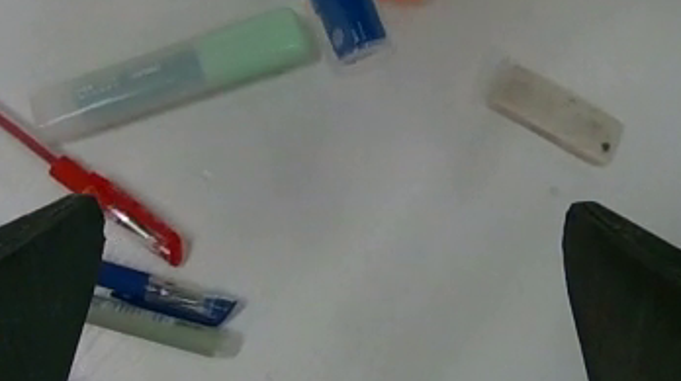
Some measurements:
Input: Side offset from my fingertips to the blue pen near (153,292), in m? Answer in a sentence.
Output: Relative to the jaws, the side-to-side position of the blue pen near (153,292) is 0.075 metres left.
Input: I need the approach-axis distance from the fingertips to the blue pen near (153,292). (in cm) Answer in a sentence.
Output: To be level with the blue pen near (153,292), the gripper must still advance 5.9 centimetres.
